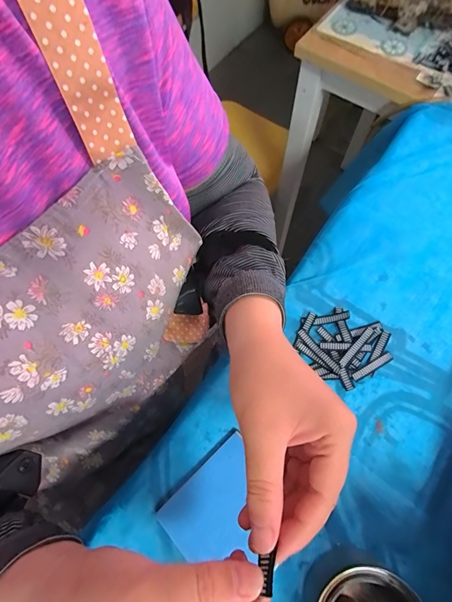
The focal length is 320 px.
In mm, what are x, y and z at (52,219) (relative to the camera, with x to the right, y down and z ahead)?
(-105, -50, 195)

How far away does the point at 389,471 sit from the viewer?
295 millimetres

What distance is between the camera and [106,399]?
285 millimetres

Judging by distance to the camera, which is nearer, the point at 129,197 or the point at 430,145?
the point at 129,197

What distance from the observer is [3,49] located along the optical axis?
0.522 ft

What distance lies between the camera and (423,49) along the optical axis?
493 millimetres

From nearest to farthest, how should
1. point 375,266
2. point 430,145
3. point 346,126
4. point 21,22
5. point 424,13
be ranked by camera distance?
point 21,22 < point 375,266 < point 430,145 < point 424,13 < point 346,126

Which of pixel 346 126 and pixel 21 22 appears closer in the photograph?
pixel 21 22

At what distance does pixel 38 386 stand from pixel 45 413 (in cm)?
3.1

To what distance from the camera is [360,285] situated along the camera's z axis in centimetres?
35.9

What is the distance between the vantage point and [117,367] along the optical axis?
26.4cm

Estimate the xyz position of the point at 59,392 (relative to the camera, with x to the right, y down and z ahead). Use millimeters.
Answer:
(-121, 67, 234)

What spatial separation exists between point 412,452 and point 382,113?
507 millimetres

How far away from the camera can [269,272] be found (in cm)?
26.9

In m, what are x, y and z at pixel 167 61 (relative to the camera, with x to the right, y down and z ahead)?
(-0.040, -0.164, 0.220)

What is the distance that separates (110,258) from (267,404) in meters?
0.143

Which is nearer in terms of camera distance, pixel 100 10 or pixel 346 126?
pixel 100 10

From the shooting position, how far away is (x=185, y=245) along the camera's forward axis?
286 mm

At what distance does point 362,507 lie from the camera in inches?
11.22

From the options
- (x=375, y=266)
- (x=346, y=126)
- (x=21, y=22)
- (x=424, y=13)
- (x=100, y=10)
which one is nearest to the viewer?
(x=21, y=22)

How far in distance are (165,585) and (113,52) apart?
29.2 cm

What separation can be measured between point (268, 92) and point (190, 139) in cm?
179.3

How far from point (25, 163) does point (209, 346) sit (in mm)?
312
